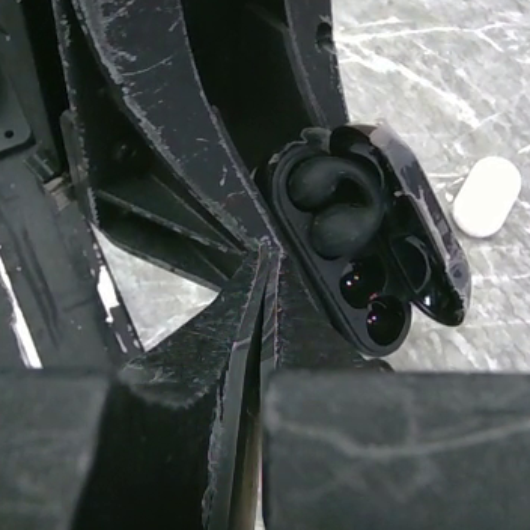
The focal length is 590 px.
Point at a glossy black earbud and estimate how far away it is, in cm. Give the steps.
Pixel: (333, 188)
Edge pixels: (318, 156), (361, 248)
Apparent span = sqrt((361 - 318)**2 + (248 - 156)**2) = 102 px
Actual span ~ 2.6 cm
Depth = focal length * actual span / apparent span = 590 * 2.6 / 102 = 15.0 cm
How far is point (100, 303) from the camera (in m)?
0.40
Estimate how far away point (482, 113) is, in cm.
49.2
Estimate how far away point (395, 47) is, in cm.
49.7
